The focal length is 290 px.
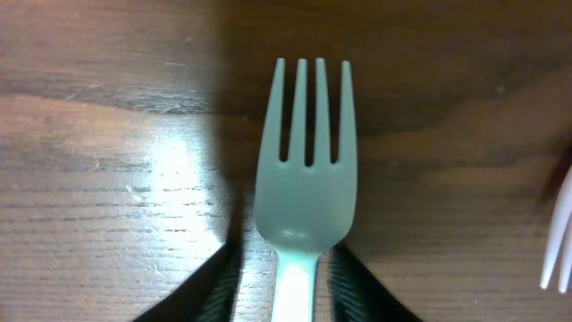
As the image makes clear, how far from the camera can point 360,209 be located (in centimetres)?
8.9

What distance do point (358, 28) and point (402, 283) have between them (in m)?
0.086

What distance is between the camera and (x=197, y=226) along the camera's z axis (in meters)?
0.093

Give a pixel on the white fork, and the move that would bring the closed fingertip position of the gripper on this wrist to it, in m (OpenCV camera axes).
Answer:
(304, 187), offset (0.006, -0.028, -0.021)

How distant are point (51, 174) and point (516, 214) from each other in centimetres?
14.1

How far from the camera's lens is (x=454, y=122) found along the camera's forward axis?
76 mm

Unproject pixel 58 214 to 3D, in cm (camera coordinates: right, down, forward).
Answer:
(-7.1, 1.7, 9.1)

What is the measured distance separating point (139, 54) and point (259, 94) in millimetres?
30

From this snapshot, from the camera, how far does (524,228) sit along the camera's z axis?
91 millimetres

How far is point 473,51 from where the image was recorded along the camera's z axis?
0.225 feet

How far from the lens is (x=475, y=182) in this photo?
0.276 ft

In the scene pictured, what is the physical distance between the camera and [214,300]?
6.9 cm

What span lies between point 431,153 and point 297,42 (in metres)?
0.047

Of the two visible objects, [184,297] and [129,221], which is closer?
[184,297]

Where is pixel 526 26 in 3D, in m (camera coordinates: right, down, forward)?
(0.056, -0.031, 0.066)

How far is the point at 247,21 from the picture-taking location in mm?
67

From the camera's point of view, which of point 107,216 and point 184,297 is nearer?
point 184,297
